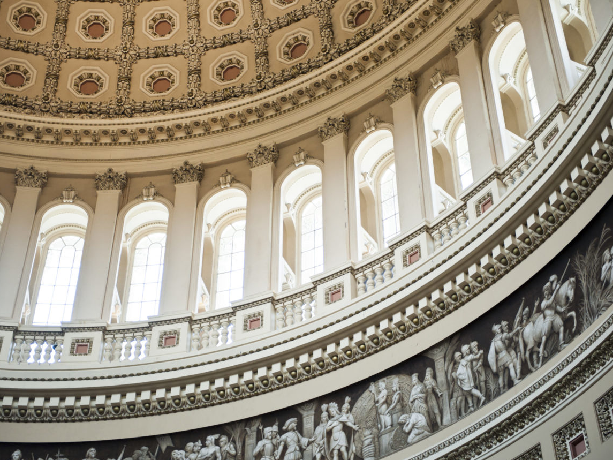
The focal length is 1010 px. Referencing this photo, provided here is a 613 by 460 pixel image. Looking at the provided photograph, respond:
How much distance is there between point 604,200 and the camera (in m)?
16.4

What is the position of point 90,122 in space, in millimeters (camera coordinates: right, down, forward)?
(-5930, -2950, 27796)

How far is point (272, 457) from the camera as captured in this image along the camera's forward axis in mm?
20129

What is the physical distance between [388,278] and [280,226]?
4577mm

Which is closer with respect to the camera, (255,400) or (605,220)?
(605,220)

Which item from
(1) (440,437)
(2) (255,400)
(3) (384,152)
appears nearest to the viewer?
(1) (440,437)

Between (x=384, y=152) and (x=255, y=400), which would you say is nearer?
(x=255, y=400)

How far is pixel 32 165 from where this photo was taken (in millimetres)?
26995

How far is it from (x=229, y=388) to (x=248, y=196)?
6034 mm

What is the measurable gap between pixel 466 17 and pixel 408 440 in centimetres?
1028

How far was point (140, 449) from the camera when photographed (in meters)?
21.4

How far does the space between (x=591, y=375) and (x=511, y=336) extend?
7.97ft

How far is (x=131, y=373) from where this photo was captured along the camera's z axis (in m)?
22.1

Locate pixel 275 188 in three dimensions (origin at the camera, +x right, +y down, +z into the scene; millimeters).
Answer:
(-767, -1049, 25470)

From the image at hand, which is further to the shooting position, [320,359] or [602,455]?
[320,359]

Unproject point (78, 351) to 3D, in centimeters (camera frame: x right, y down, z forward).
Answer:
(-520, 277, 2316)

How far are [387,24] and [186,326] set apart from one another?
30.0 ft

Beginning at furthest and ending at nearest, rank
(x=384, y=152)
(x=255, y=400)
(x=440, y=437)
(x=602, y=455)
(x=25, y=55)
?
(x=25, y=55) → (x=384, y=152) → (x=255, y=400) → (x=440, y=437) → (x=602, y=455)

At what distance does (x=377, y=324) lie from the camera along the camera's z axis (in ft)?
65.6

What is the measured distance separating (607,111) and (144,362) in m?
11.5

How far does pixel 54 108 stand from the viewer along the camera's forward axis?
93.4ft

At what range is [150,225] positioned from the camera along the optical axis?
2721 centimetres

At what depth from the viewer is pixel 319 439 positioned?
19834 millimetres
